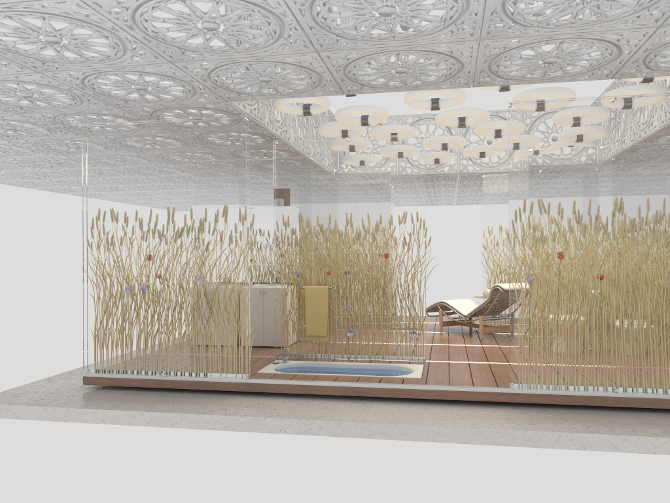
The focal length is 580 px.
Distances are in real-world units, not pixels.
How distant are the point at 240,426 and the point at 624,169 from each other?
403 cm

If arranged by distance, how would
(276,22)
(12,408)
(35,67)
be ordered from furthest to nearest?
(12,408)
(35,67)
(276,22)

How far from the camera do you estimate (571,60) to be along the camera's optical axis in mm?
4734

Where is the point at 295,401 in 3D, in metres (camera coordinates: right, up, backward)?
(-0.38, -1.43, -5.54)

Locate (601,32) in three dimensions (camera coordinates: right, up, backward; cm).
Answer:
(189, 155, -411)

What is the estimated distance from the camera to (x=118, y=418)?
5.25 metres

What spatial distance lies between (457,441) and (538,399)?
1026 millimetres

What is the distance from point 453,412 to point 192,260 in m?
2.90

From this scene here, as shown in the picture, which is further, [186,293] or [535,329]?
[186,293]

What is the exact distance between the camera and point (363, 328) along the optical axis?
6602mm

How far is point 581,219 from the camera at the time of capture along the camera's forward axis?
202 inches

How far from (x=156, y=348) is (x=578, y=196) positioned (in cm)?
431

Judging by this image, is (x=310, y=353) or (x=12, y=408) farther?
(x=310, y=353)

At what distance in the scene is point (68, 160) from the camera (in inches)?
375

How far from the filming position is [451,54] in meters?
4.53

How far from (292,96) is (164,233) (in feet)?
6.18

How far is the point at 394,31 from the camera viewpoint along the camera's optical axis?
13.3ft

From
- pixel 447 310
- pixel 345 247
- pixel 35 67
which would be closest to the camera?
pixel 35 67

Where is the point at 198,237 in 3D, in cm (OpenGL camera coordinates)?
(-137, 14, -583)

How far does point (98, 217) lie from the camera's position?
6039mm

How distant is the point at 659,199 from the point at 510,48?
1.93 metres

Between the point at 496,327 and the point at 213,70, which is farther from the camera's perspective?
the point at 496,327

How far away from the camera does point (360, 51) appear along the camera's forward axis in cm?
447
